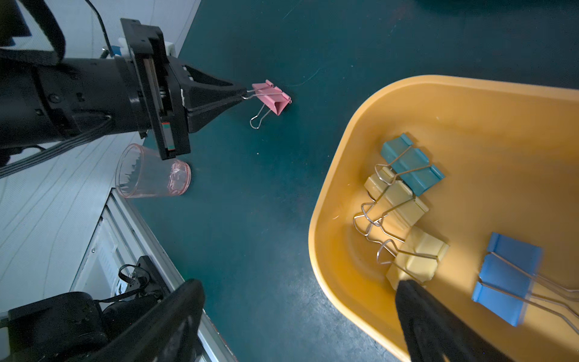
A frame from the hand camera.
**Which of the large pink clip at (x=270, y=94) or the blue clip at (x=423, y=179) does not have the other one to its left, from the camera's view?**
the large pink clip

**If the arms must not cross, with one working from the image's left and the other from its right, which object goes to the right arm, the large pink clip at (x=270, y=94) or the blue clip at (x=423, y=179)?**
the blue clip

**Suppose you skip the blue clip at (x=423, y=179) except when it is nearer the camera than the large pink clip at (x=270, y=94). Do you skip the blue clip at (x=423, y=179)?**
no

